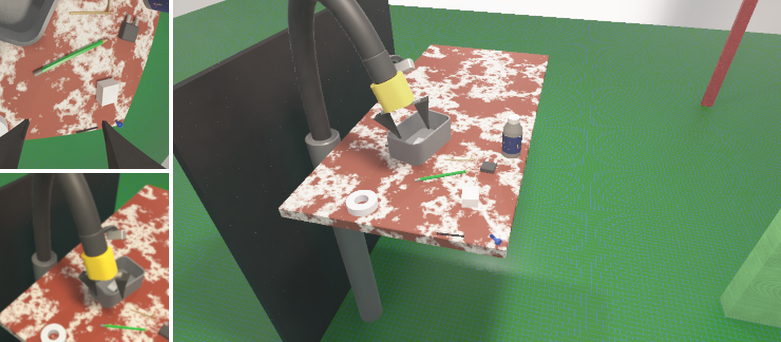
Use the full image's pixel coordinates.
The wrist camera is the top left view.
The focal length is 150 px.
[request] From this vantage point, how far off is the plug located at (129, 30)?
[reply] 10.4 inches
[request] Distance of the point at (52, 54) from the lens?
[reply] 9.5 inches
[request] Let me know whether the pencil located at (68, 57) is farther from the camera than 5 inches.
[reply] yep
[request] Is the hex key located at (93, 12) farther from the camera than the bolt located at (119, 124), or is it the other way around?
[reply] the bolt
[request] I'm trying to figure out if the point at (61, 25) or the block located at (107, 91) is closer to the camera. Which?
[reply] the point at (61, 25)
